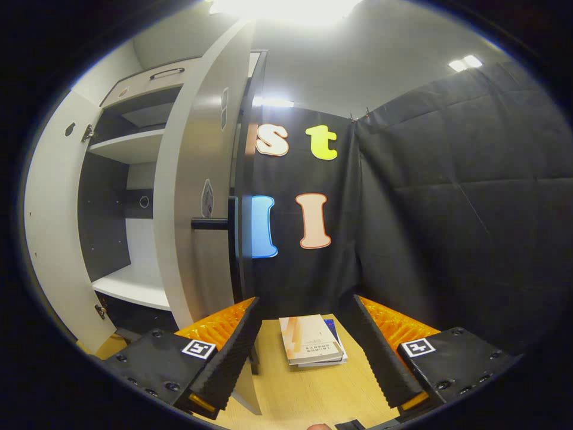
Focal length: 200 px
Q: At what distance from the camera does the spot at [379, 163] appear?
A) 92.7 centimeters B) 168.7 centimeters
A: A)
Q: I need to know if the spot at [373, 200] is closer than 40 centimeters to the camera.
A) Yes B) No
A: B)
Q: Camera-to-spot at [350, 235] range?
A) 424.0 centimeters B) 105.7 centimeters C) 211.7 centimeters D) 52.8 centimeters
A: B)
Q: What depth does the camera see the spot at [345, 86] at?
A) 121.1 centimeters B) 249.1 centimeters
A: A)
